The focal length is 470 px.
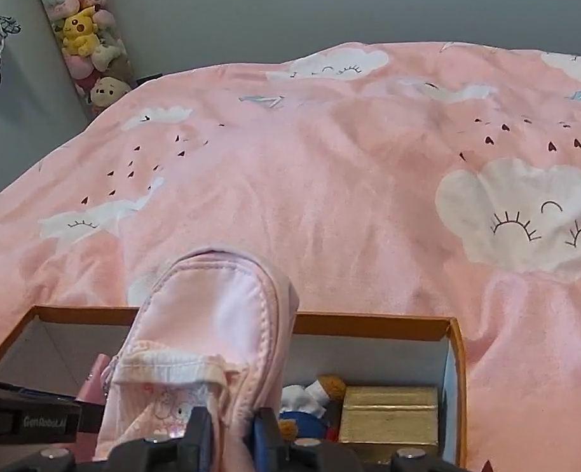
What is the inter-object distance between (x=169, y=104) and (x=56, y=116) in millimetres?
1192

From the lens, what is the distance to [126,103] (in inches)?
39.99

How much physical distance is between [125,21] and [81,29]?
0.717 ft

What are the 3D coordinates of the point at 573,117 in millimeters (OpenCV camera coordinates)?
(402, -180, 576)

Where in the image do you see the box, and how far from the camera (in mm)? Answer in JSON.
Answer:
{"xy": [370, 321], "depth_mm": 257}

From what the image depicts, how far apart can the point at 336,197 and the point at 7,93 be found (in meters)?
1.713

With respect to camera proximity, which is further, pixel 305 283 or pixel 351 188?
pixel 351 188

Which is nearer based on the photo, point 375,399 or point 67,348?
point 375,399

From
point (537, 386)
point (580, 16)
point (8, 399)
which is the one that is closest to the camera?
point (8, 399)

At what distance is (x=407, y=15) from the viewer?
1.613 metres

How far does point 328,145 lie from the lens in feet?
1.511

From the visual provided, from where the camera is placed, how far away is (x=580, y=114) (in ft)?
1.890

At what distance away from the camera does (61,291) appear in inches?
17.91

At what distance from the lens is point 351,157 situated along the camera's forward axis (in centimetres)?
44.3

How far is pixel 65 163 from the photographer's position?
79.1cm

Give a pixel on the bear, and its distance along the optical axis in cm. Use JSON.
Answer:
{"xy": [322, 391], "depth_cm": 28.0}

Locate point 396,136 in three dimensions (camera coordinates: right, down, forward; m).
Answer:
(0.108, -0.103, 0.471)

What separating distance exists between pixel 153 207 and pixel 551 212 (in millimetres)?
403

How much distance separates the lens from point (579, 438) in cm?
22.5

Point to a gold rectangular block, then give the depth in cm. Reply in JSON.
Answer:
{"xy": [389, 416], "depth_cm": 25.8}
